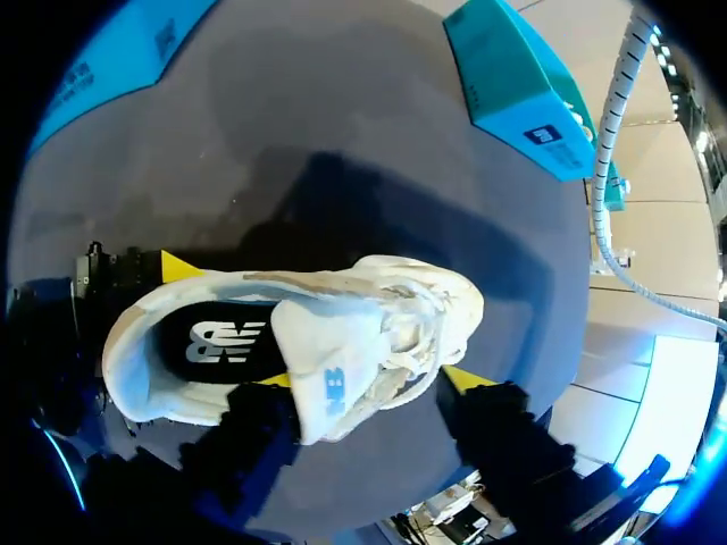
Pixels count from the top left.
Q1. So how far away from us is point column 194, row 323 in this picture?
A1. 12.0 cm

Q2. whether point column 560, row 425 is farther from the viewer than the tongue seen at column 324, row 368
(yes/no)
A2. Yes

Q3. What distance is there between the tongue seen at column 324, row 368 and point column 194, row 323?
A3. 10.2 cm

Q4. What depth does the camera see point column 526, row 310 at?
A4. 35.8 cm

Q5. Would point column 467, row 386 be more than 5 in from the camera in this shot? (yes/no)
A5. No

